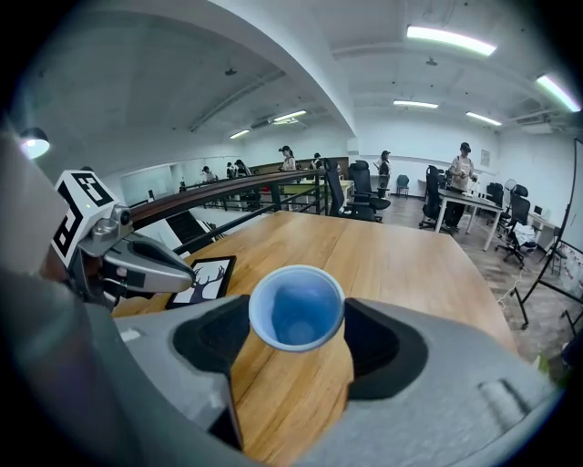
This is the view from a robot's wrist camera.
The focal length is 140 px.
**Question:** How far is the blue cup near (298, 308) from me, looking through this camera, in meters? No need to be exact.
**Answer:** 0.1 metres.

**Question:** From the camera, how far is the point at (411, 254), in meters? No need to be exact.
**Answer:** 0.4 metres.

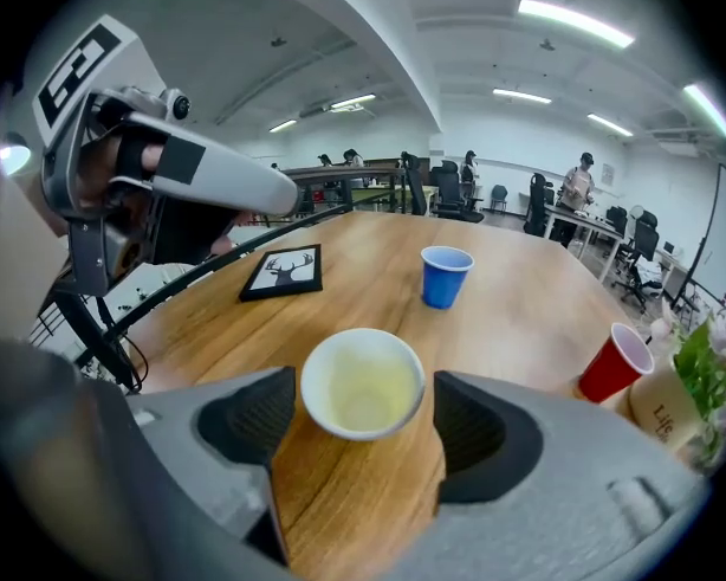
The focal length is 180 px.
**Question:** How far is the blue cup near (446, 275) from me, looking through this camera, in meters? No need to be exact.
**Answer:** 0.2 metres.

**Question:** From the camera, how far is the point at (441, 185), in meters? No need to be exact.
**Answer:** 2.1 metres.

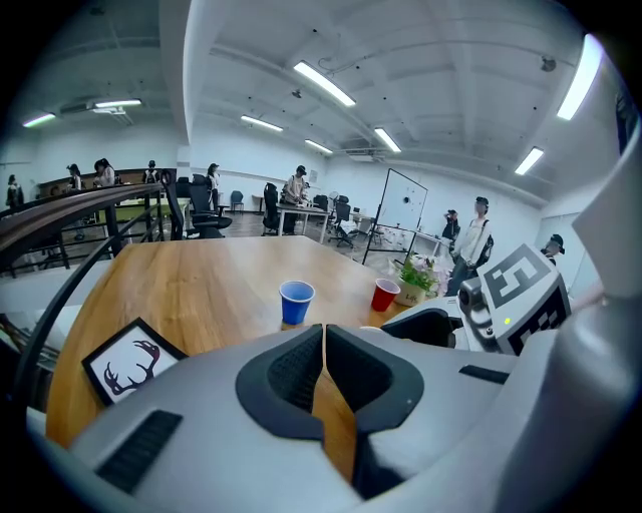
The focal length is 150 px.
**Question:** How far is the potted flower plant near (420, 277) from me, looking through this camera, in meters? No need to be exact.
**Answer:** 0.4 metres.

**Question:** From the camera, how far is the point at (388, 201), in meters? No need to be exact.
**Answer:** 2.3 metres.

